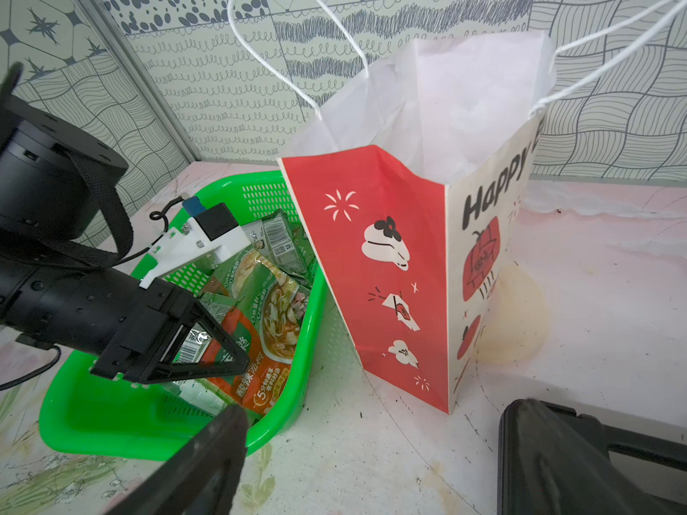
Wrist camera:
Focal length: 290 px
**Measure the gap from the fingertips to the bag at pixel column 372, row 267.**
My estimate: 12.3 centimeters.

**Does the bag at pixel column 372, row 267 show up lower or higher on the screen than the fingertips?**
In the shot, the bag at pixel column 372, row 267 appears higher than the fingertips.

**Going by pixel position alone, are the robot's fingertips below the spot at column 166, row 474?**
No.

